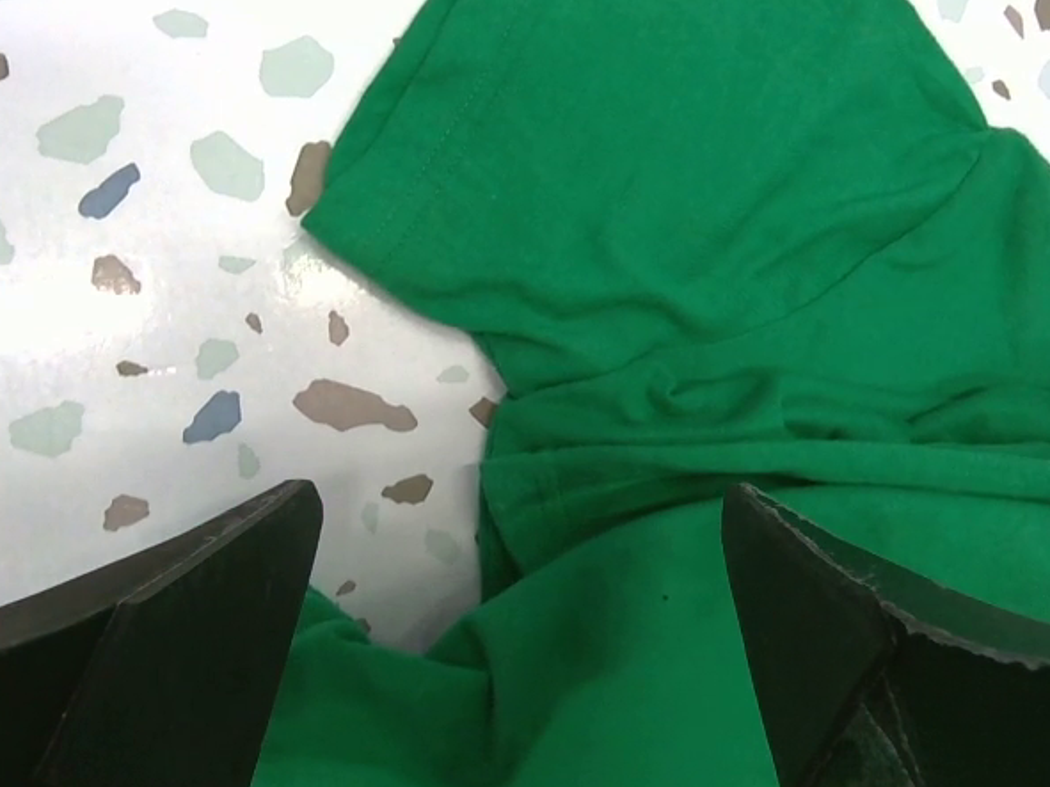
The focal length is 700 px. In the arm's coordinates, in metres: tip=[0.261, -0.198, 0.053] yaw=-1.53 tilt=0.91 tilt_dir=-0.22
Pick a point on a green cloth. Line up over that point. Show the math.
Green cloth: at (736, 237)
Going straight down, the gripper lands at: (480, 482)
Error right in the image ≈ 0.080 m
Error up in the image ≈ 0.072 m
Image right, in the arm's axes = (cos(yaw), sin(yaw)) = (cos(-1.53), sin(-1.53)) = (0.041, -0.999)
Image up, in the arm's axes = (-sin(yaw), cos(yaw)) = (0.999, 0.041)
Move = error right × image right + error up × image up = 0.080 × (0.041, -0.999) + 0.072 × (0.999, 0.041) = (0.075, -0.077) m
Target = tip + move = (0.261, -0.198) + (0.075, -0.077) = (0.336, -0.275) m
Distance to move = √(0.075² + (-0.077)²) = 0.107 m
Lined up before moving (within 0.02 m)? 0.107 ≥ 0.02, so no
